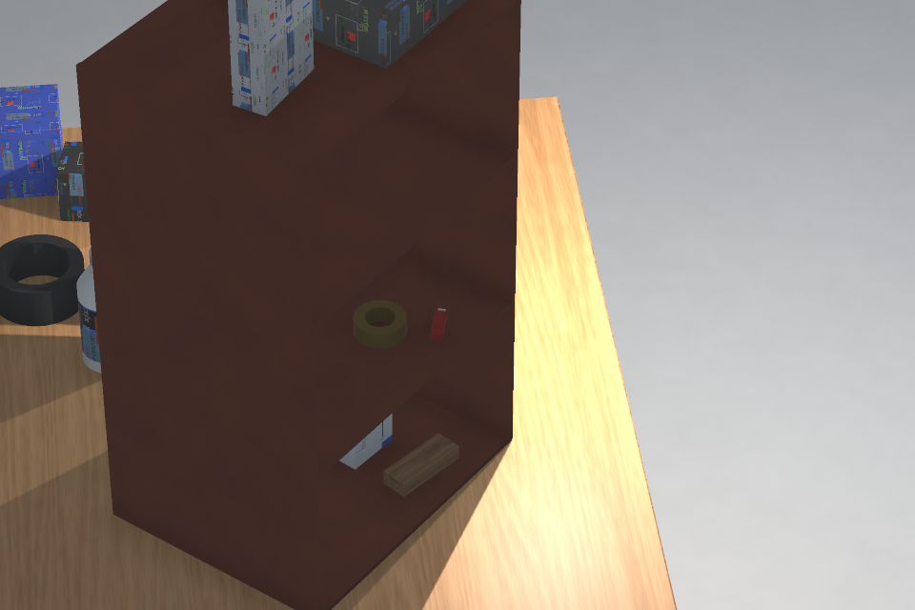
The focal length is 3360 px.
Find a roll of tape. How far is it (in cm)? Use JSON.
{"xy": [379, 334], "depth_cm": 344.1}
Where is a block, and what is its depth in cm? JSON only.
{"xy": [420, 464], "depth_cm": 357.2}
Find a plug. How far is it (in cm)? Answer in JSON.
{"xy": [438, 324], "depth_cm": 347.0}
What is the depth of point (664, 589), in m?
3.463
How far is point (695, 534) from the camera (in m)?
4.456
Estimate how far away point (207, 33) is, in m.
3.220
